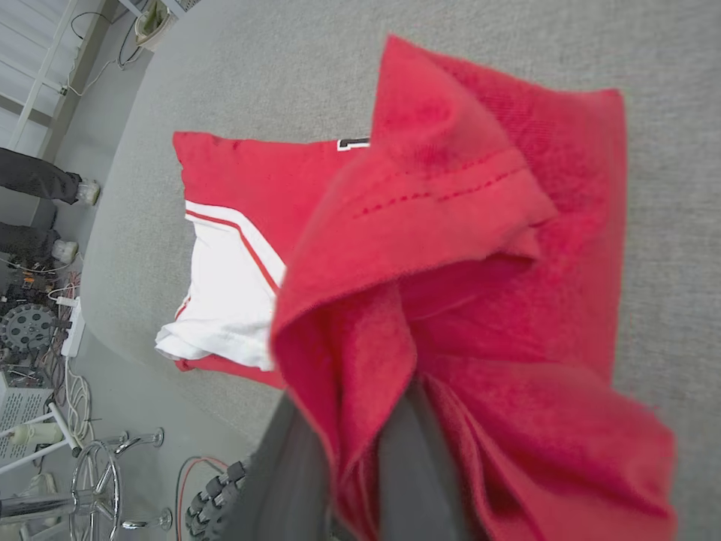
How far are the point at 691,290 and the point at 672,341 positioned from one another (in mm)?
19

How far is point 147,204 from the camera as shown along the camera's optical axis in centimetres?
38.8

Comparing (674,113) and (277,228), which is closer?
(674,113)

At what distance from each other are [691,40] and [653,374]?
0.132m

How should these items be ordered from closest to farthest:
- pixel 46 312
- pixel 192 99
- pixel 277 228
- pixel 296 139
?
pixel 277 228 → pixel 296 139 → pixel 192 99 → pixel 46 312

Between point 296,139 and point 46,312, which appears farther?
point 46,312

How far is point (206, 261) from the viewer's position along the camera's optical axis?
0.844 ft

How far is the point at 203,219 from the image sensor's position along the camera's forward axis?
0.868 ft

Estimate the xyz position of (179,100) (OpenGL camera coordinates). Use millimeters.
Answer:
(-204, 192, -401)

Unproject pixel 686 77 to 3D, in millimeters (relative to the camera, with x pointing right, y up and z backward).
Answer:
(128, 76, -145)

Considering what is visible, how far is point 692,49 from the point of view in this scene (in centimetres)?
14.6

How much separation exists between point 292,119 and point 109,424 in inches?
50.27

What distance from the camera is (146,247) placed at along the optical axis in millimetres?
375

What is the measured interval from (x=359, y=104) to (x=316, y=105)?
4.0 centimetres

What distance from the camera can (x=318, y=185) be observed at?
0.221 meters

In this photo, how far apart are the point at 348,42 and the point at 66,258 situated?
7.319ft

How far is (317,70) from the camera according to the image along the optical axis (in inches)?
10.65

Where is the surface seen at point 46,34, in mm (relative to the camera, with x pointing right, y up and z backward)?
(-1970, 1490, -2121)

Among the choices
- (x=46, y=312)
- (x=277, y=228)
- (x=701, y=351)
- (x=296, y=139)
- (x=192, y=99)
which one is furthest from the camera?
(x=46, y=312)

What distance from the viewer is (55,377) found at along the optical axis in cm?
148.1

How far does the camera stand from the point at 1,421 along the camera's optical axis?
4.103ft

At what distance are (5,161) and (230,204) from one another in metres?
2.226
